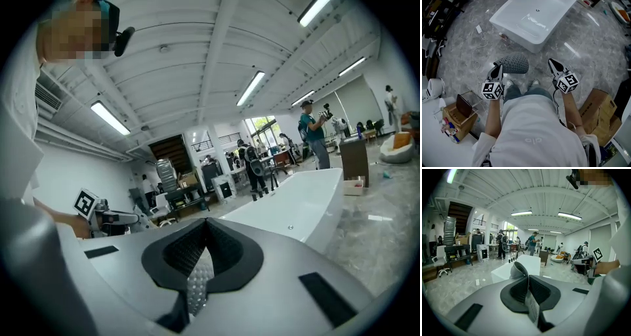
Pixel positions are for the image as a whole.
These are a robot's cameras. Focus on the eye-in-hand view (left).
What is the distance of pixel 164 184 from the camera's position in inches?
124.88

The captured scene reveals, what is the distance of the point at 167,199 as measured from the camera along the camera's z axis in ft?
8.224

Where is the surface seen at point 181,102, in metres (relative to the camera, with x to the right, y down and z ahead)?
(-0.671, -1.694, 2.234)

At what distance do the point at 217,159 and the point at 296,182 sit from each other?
96.88 inches

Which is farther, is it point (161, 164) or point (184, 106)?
point (161, 164)

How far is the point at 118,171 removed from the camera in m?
2.854

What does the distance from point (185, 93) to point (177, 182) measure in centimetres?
261.5

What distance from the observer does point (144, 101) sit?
1.720m

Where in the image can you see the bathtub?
(296, 203)

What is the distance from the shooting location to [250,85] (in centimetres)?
176.8

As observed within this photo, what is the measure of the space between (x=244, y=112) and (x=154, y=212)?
4817mm

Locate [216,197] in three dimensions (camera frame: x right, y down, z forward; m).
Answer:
(0.301, 0.934, 3.171)

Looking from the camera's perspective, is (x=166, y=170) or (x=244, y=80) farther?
(x=166, y=170)

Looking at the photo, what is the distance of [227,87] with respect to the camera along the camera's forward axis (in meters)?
2.126

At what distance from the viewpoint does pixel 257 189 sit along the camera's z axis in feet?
8.666

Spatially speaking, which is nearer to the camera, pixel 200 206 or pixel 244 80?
pixel 244 80

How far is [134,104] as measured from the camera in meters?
1.658

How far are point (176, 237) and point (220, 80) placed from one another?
275.0cm
